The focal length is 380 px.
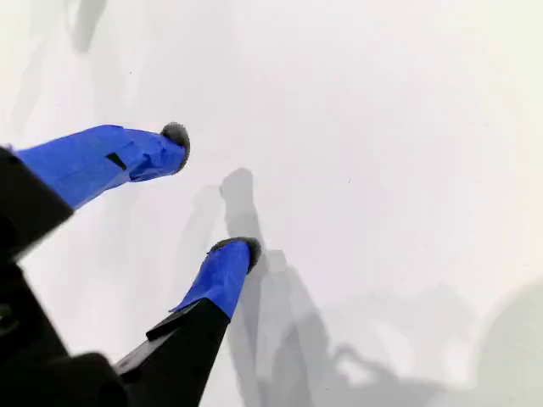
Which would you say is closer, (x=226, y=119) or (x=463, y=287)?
(x=463, y=287)

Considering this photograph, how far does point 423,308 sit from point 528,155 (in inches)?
1.93

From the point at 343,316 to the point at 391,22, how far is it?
0.094m

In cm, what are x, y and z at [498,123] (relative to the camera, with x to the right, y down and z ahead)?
(5.7, -2.0, 9.8)

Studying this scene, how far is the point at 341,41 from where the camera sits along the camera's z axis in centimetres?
12.8

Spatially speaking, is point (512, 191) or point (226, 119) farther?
point (226, 119)

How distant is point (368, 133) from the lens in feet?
0.401

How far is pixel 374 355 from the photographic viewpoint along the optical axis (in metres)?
0.120

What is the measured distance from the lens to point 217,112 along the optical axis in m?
0.159

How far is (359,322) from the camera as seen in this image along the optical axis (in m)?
0.123

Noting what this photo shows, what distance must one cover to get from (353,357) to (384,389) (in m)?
0.013

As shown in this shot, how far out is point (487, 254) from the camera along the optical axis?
0.328ft

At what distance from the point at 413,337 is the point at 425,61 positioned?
80 mm

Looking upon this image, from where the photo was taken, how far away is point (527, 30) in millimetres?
94

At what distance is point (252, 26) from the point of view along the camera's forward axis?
0.148 m

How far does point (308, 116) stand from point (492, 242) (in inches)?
2.78

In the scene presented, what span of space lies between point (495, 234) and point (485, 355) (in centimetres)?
3.2

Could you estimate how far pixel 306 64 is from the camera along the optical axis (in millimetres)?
136

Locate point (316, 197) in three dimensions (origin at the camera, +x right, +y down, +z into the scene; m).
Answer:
(0.014, -0.002, 0.134)

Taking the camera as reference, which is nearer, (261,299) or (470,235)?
(470,235)

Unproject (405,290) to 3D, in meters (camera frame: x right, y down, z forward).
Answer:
(0.039, 0.026, 0.114)
